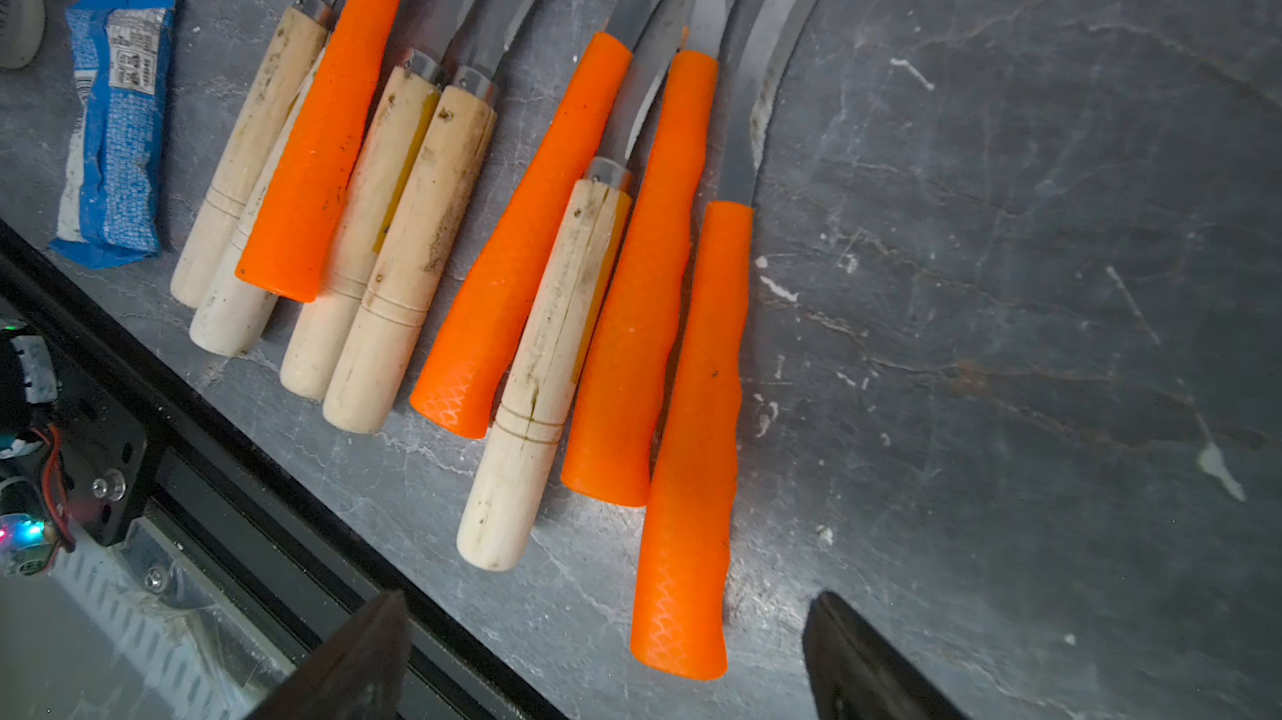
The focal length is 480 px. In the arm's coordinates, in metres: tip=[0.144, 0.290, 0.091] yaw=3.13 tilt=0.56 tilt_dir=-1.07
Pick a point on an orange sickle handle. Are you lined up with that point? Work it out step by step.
Orange sickle handle: pixel (686, 537)
Where the gripper would land: (670, 515)
Error right in the image ≈ 0.006 m
Error up in the image ≈ -0.006 m
Image right, in the arm's axes = (cos(yaw), sin(yaw)) = (cos(3.13), sin(3.13)) = (-1.000, 0.012)
Image up, in the arm's axes = (-sin(yaw), cos(yaw)) = (-0.012, -1.000)
Move = error right * image right + error up * image up = 0.006 * (-1.000, 0.012) + (-0.006) * (-0.012, -1.000) = (-0.006, 0.006) m
Target = tip + move = (0.144, 0.290) + (-0.006, 0.006) = (0.138, 0.296) m
Distance to move = sqrt((-0.006)^2 + 0.006^2) = 0.008 m
Lined up (within 0.02 m)? 0.008 < 0.02, so yes
